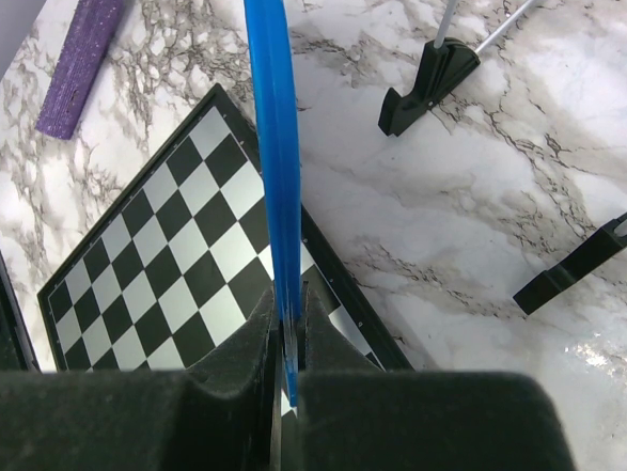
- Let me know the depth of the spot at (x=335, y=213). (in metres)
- about 0.316 m
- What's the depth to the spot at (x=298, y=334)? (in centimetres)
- about 10.3 cm
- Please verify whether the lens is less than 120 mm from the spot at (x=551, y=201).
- no
